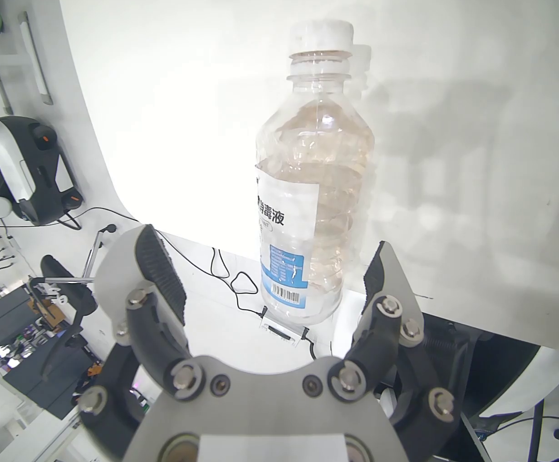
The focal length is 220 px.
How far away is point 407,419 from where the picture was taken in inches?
2.44

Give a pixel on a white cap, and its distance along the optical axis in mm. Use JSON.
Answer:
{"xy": [321, 33], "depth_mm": 80}

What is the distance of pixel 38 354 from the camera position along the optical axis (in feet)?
11.057

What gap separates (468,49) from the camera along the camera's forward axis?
0.103 m

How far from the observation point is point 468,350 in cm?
57.6

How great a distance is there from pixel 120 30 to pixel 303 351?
1511 millimetres

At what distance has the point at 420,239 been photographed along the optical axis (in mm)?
161

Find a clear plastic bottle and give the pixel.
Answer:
(317,181)

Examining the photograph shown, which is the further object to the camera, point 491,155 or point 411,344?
point 491,155

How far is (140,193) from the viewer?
258 mm

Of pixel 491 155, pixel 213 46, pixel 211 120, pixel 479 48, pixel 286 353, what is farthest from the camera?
pixel 286 353

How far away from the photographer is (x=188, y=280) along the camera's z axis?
1.407 m

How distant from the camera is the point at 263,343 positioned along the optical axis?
144.9 cm

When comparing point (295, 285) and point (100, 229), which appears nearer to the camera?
point (295, 285)

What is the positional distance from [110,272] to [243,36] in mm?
163

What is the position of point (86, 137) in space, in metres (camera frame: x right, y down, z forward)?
(-1.095, -0.529, 1.121)

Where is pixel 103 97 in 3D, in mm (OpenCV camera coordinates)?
(-183, -139, 206)

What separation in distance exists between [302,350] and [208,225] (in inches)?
52.65

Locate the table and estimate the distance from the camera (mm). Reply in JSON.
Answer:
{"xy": [167, 81], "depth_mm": 173}

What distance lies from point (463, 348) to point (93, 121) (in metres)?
0.919
